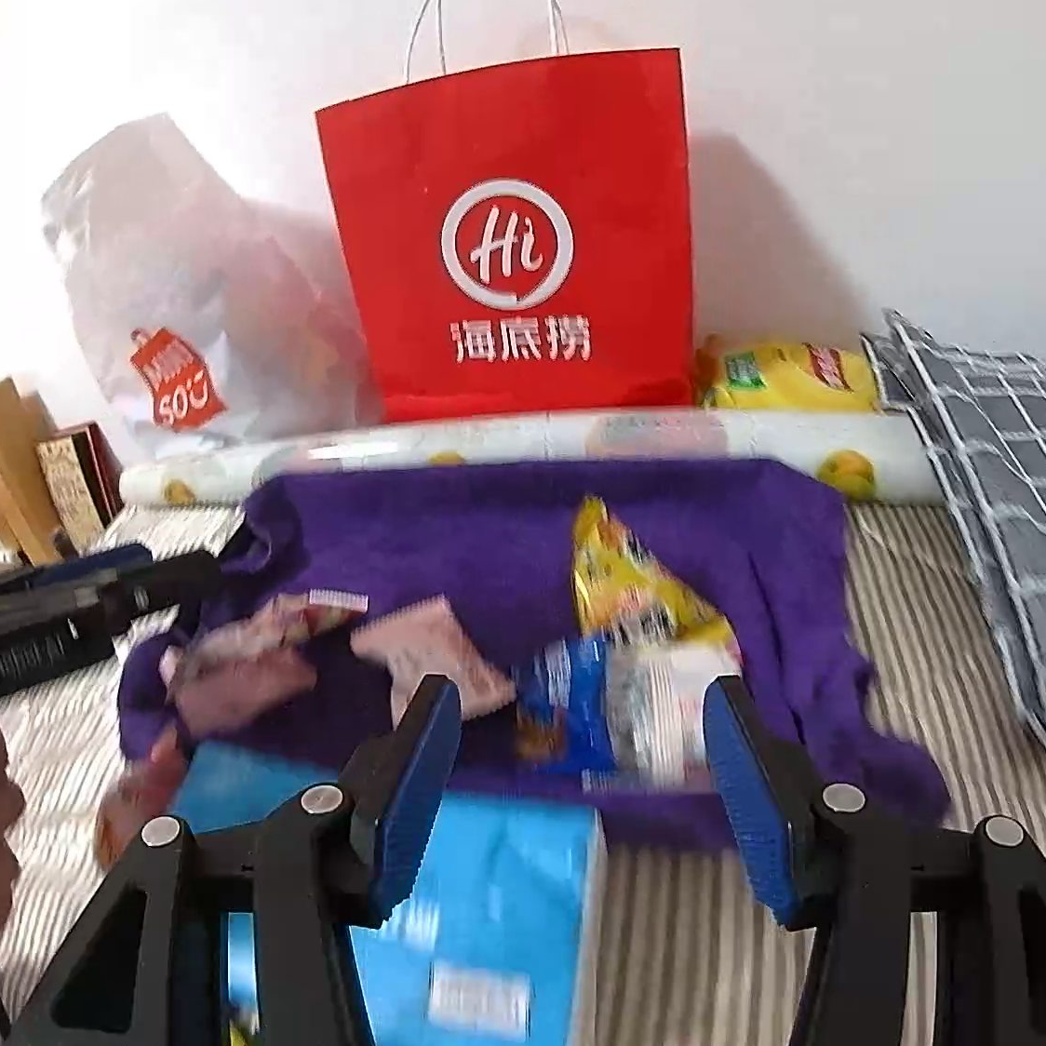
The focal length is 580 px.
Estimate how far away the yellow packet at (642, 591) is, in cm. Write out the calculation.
Real size: about 3.7 cm
Edge pixels: (604, 631), (664, 569)
Size in pixels = sqrt((664 - 604)^2 + (631 - 569)^2) = 86 px
Distance from the camera = focal length * real size / size in pixels = 580 * 3.7 / 86 = 25.0 cm
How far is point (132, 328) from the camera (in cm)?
31.8
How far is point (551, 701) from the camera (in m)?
0.21
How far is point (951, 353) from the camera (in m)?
0.34
